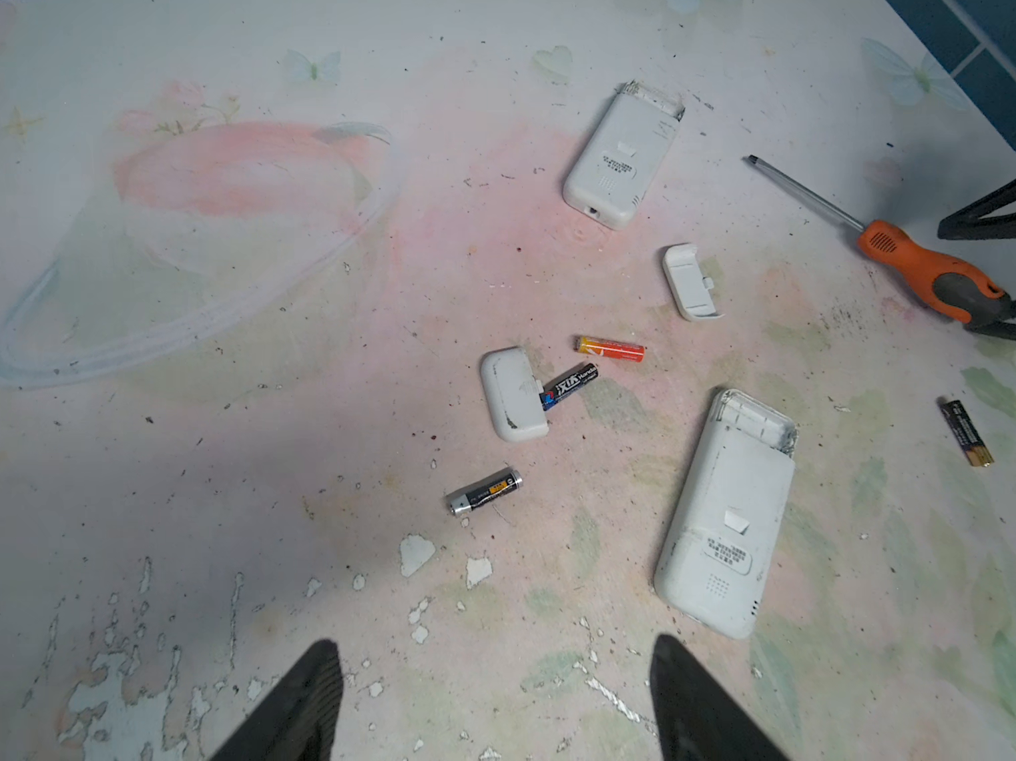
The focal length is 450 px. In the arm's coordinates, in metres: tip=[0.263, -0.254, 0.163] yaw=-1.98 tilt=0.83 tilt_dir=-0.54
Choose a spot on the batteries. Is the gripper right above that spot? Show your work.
Batteries: pixel (485, 491)
Going straight down, the gripper lands at: (443, 607)
Offset right in the picture ≈ 0.020 m
Offset up in the picture ≈ 0.057 m
Picture right, in the arm's axes = (cos(yaw), sin(yaw)) = (cos(-1.98), sin(-1.98)) = (-0.398, -0.917)
Picture up, in the arm's axes = (-sin(yaw), cos(yaw)) = (0.917, -0.398)
Move = offset right × picture right + offset up × picture up = 0.020 × (-0.398, -0.917) + 0.057 × (0.917, -0.398) = (0.044, -0.041) m
New position = tip + move = (0.263, -0.254) + (0.044, -0.041) = (0.307, -0.295) m
Distance to move = √(0.044² + (-0.041)²) = 0.060 m
Lined up (within 0.02 m)? 0.060 ≥ 0.02, so no
